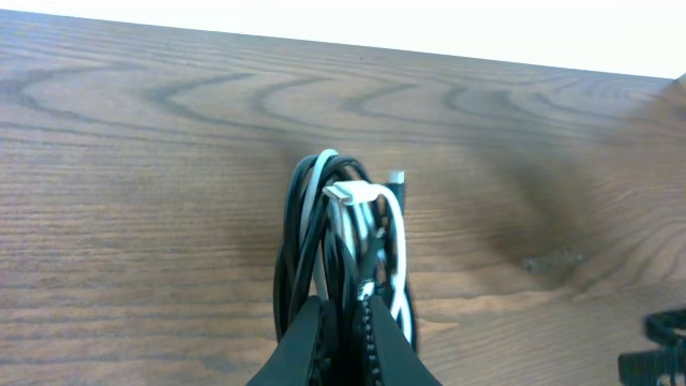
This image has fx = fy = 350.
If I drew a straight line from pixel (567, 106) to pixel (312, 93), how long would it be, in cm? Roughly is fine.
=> Approximately 39 cm.
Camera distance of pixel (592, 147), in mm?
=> Approximately 487 mm.
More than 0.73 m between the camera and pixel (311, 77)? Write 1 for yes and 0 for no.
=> 0
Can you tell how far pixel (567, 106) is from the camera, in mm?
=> Approximately 517 mm.
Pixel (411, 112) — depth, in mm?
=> Approximately 416 mm.
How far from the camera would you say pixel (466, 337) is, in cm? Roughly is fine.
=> Approximately 30 cm.
